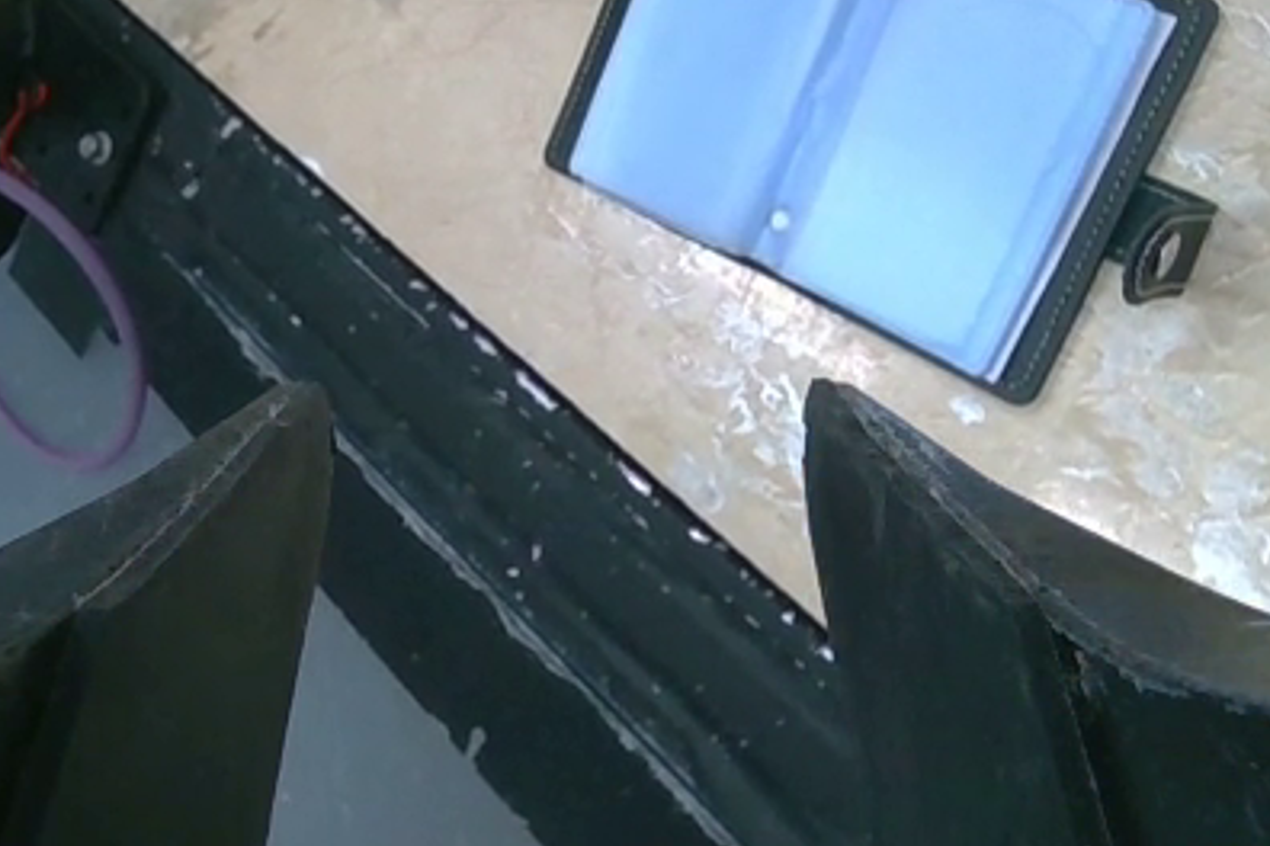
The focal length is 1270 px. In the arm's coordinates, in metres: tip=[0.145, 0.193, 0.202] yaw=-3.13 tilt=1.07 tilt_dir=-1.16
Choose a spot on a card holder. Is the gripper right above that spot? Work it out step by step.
Card holder: pixel (889, 104)
Spot straight below the gripper: (1021, 377)
Offset right in the image ≈ -0.030 m
Offset up in the image ≈ 0.068 m
Image right, in the arm's axes = (cos(yaw), sin(yaw)) = (cos(-3.13), sin(-3.13)) = (-1.000, -0.012)
Image up, in the arm's axes = (-sin(yaw), cos(yaw)) = (0.012, -1.000)
Move = offset right × image right + offset up × image up = -0.030 × (-1.000, -0.012) + 0.068 × (0.012, -1.000) = (0.031, -0.068) m
New position = tip + move = (0.145, 0.193) + (0.031, -0.068) = (0.176, 0.125) m
Length of the move = √(0.031² + (-0.068)²) = 0.075 m
Lined up (within 0.02 m)? 0.075 ≥ 0.02, so no
